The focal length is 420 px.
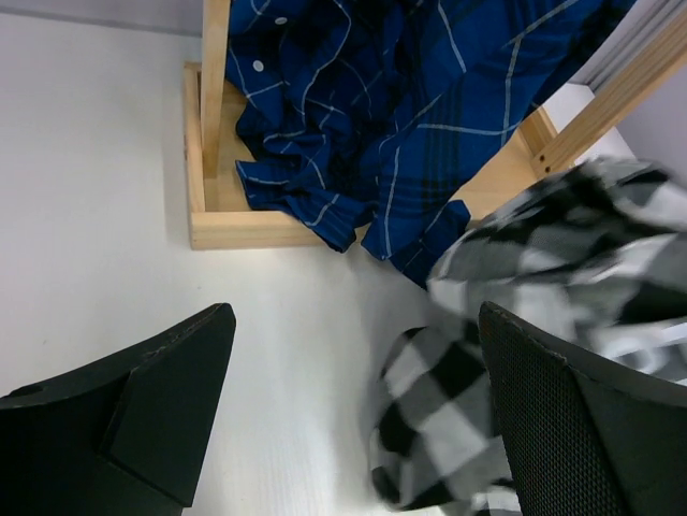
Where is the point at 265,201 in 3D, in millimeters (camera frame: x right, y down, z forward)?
(-95, -65, 476)

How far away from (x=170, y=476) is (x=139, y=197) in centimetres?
42.1

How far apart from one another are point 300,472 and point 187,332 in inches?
12.36

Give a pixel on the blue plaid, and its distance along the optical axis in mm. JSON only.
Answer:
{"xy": [407, 97], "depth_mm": 389}

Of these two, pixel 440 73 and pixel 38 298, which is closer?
pixel 440 73

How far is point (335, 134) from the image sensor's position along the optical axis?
0.504 m

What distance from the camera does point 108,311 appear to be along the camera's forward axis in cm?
39.2

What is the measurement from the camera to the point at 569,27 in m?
0.241

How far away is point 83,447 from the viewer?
0.227ft

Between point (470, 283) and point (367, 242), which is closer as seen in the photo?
point (470, 283)

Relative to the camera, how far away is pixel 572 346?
99mm

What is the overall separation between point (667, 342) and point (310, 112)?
40.5cm

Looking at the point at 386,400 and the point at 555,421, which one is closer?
the point at 555,421

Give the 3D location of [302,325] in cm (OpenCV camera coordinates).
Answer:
(-4.9, 7.0, 44.3)

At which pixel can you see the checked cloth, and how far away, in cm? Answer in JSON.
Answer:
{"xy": [549, 300], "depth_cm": 27.0}

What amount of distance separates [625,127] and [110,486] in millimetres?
1059

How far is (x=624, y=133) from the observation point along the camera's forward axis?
2.859 ft

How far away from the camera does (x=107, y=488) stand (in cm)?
7.7

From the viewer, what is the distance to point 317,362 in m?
0.429
